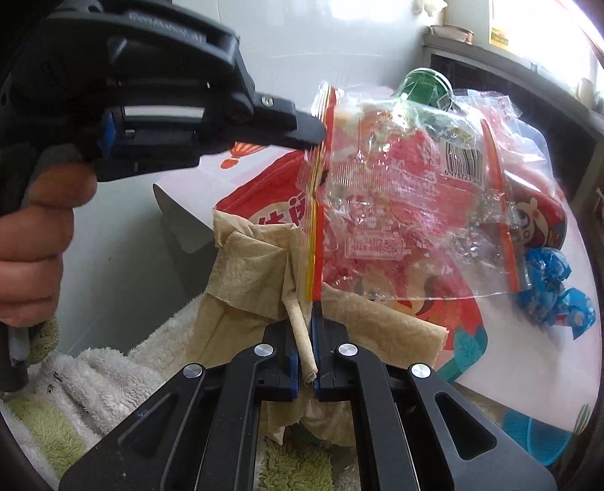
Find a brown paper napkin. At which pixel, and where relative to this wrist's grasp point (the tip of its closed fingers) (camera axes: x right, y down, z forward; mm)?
(249, 272), offset (-33, -24, -7)

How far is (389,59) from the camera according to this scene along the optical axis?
1.976 ft

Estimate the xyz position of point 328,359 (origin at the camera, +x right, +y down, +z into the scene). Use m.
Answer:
(0.007, 0.040, 0.077)

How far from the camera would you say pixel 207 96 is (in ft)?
0.217

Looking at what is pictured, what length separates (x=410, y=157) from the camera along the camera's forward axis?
134 mm

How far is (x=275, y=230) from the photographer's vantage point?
0.134 metres

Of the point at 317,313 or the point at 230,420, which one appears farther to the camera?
the point at 317,313

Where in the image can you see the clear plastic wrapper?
(408, 212)

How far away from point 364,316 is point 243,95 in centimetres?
11.2

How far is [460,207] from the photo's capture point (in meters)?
0.137

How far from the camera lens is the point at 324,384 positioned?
0.216 ft

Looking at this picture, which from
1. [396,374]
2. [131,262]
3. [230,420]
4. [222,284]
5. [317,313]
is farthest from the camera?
[131,262]

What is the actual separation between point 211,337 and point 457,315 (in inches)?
6.27

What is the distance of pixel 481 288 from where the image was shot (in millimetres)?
138

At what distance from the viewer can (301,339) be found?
0.276 feet

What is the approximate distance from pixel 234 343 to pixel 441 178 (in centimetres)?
16.8

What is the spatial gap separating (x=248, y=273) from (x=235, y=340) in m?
0.040

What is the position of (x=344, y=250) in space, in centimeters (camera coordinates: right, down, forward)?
(2.0, 0.1, 13.3)

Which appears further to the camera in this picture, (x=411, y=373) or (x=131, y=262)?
(x=131, y=262)
